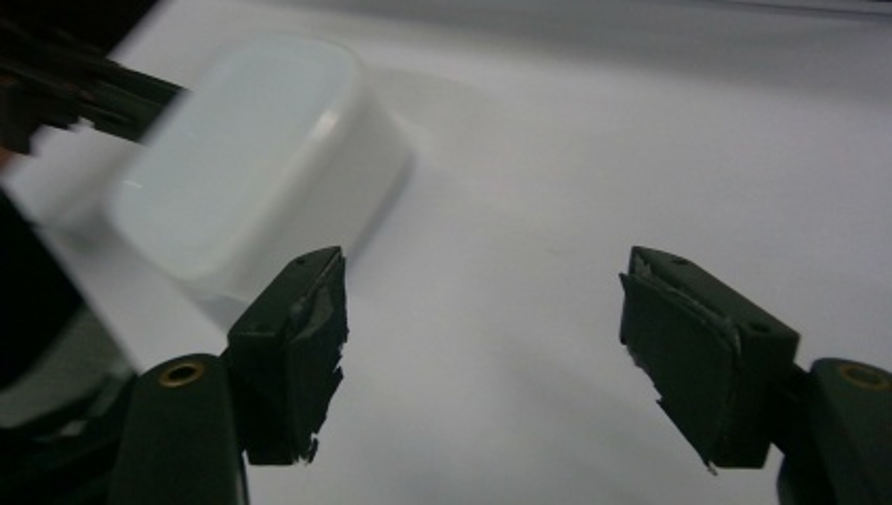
the white container at (257, 182), width
Options: 17.6cm | 12.3cm | 24.9cm | 35.5cm
12.3cm
What depth would a depth sensor at the camera report for the white container at (257, 182)?
Options: 13.8cm | 19.3cm | 27.1cm
19.3cm
